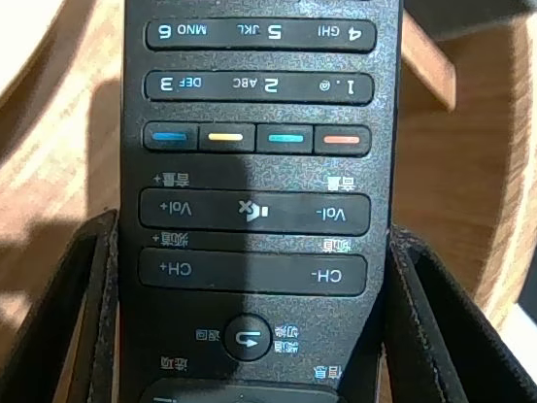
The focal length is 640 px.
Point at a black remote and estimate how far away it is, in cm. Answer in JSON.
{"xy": [263, 12], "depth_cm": 8.6}
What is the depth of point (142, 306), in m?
0.09
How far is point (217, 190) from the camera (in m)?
0.09
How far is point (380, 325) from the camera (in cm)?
8.8
